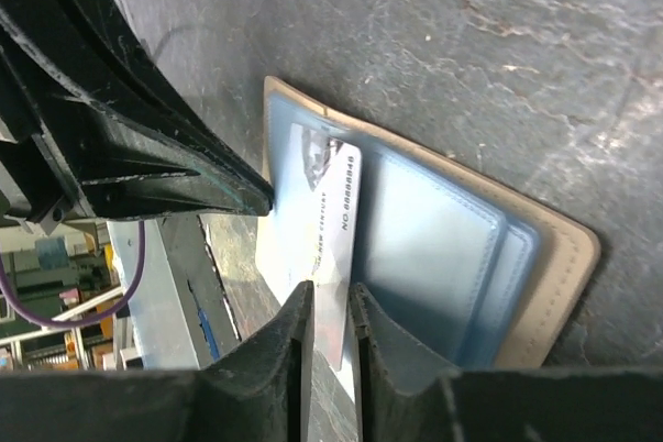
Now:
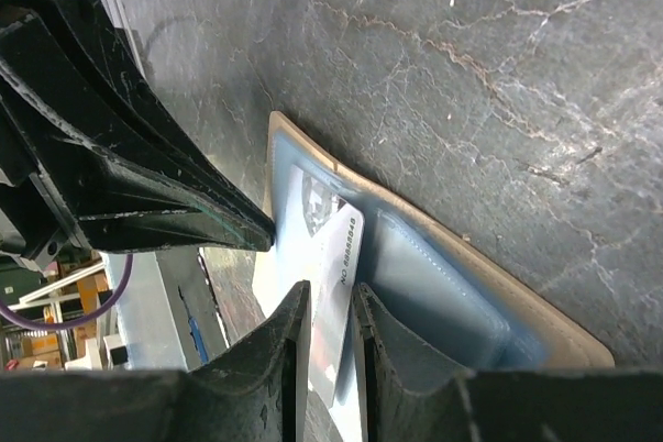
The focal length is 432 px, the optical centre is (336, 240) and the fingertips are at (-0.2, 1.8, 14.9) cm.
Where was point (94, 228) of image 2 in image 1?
[97, 195]
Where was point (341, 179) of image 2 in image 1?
[331, 122]
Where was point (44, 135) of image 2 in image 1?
[45, 93]
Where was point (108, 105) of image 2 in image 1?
[106, 64]
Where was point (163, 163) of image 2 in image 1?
[160, 122]
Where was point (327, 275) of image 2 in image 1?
[329, 225]
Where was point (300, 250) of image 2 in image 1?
[301, 209]
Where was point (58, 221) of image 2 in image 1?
[63, 188]
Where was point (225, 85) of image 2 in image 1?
[225, 66]
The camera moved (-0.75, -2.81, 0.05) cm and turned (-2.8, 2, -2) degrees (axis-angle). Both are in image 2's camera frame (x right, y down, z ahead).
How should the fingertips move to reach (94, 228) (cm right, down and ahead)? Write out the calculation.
Match in image 1: (97, 195)
Lens distortion: small
Without the rotation = (97, 195) rotated by (2.8, -2, 2) degrees = (77, 164)
Shift in y = 164 - 228 = -64 px
Pixels from centre = 164 - 240 = -76 px
Depth = (focal length * move down - pixels from centre * move ahead) / shift = (432 * (-2.81) - (-76) * 0.05) / (-64) = (-1213.92 - (-3.8)) / (-64) = -1210.12 / (-64) = 18.9 cm
Right of the camera = (x - centre x) * depth / focal length = (94 - 336) * 18.9 / 432 = -10.6 cm
Down from the camera = (y - centre y) * depth / focal length = (228 - 240) * 18.9 / 432 = -0.5 cm
Offset = (right, down, depth) - fingertips = (-10.6, -0.5, 18.9) - (-0.2, 1.8, 14.9) = (-10.4, -2.3, 4.0) cm
Between the fingers? no
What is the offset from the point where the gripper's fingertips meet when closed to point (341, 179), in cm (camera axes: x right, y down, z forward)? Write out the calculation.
Match in image 1: (331, 122)
Lens distortion: small
Without the rotation = (331, 122) rotated by (2.8, -2, 2) degrees = (320, 99)
Shift in y = 99 - 179 = -80 px
Pixels from centre = 99 - 240 = -141 px
Depth = (focal length * move down - pixels from centre * move ahead) / shift = (432 * (-2.81) - (-141) * 0.05) / (-80) = (-1213.92 - (-7.05)) / (-80) = -1206.87 / (-80) = 15.1 cm
Right of the camera = (x - centre x) * depth / focal length = (341 - 336) * 15.1 / 432 = 0.2 cm
Down from the camera = (y - centre y) * depth / focal length = (179 - 240) * 15.1 / 432 = -2.1 cm
Offset = (right, down, depth) - fingertips = (0.2, -2.1, 15.1) - (-0.2, 1.8, 14.9) = (0.4, -3.9, 0.2) cm
Between the fingers? no
